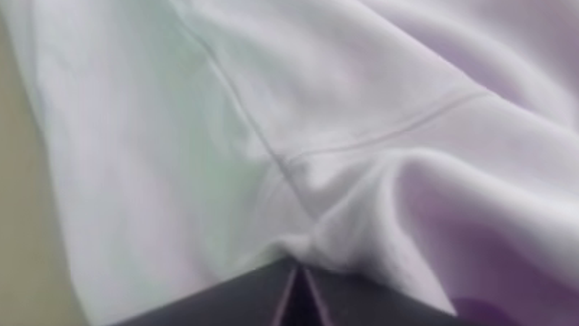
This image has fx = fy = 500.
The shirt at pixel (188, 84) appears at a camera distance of 16.4 cm.
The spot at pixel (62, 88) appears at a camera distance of 20.3 cm.
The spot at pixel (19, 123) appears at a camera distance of 26.4 cm.
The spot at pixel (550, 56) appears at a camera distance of 11.5 cm.
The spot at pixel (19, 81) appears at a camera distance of 27.5 cm.
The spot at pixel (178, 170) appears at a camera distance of 16.4 cm.
